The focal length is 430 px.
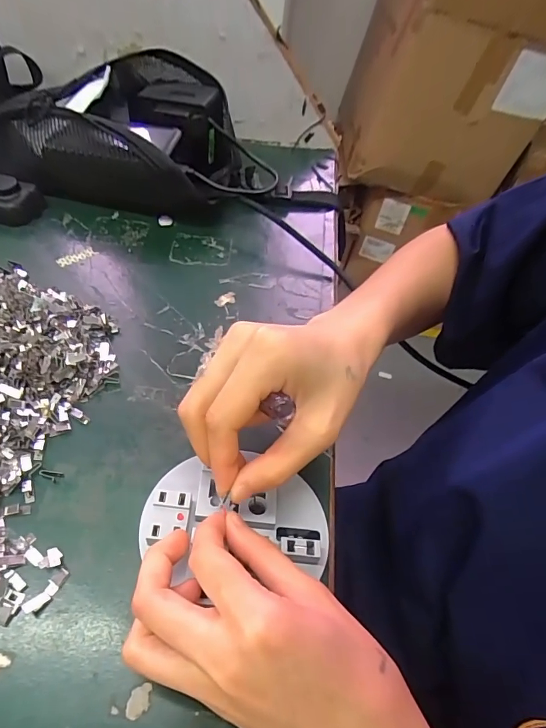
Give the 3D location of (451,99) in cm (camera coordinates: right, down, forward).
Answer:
(45.2, -66.9, 136.4)

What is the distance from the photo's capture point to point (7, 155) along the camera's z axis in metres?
0.444

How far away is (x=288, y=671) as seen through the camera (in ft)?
0.450

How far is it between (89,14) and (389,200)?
1.099 m

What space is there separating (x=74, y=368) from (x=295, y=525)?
0.621 feet

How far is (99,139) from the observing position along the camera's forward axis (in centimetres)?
42.4

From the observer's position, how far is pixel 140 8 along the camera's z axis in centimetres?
51.1

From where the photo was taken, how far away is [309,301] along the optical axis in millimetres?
389

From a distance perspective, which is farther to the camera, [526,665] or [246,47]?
[246,47]

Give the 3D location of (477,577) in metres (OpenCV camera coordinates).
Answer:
(0.104, 0.113, 0.219)

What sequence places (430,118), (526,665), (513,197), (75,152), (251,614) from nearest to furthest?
(251,614)
(526,665)
(513,197)
(75,152)
(430,118)

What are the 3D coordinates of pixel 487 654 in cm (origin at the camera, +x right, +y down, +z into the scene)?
(10.7, 14.8, 20.6)

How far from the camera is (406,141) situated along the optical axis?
141.5 cm

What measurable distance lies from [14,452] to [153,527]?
11.3cm

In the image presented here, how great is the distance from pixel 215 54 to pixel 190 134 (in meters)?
0.111

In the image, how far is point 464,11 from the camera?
1.238 m

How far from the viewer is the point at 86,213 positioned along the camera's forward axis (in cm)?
44.8

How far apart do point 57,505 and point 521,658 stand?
25.3 centimetres

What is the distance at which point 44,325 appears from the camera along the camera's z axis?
30.7 centimetres

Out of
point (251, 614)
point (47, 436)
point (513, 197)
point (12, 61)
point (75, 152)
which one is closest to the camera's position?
point (251, 614)

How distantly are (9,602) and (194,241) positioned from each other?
1.126 feet

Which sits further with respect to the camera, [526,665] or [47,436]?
[47,436]

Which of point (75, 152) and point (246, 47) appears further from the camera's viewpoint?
point (246, 47)
